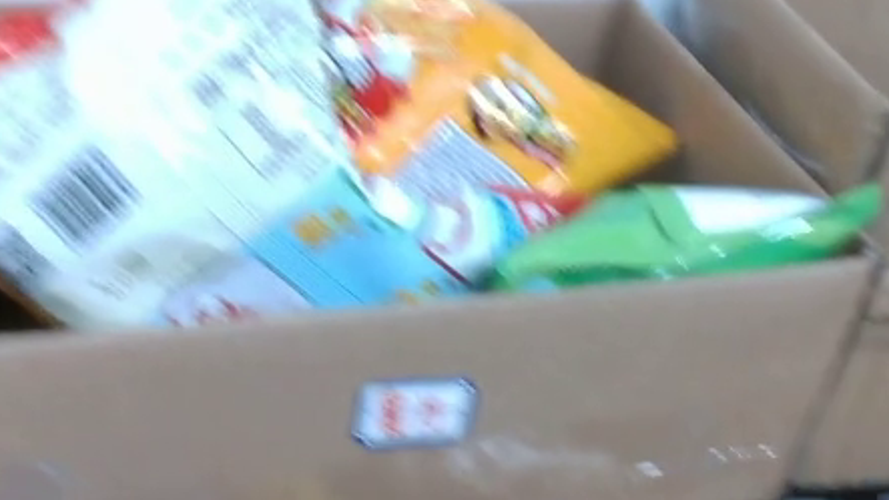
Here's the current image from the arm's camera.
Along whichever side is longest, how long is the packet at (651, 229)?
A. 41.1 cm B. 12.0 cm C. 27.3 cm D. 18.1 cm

B

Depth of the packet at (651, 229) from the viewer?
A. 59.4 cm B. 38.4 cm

B

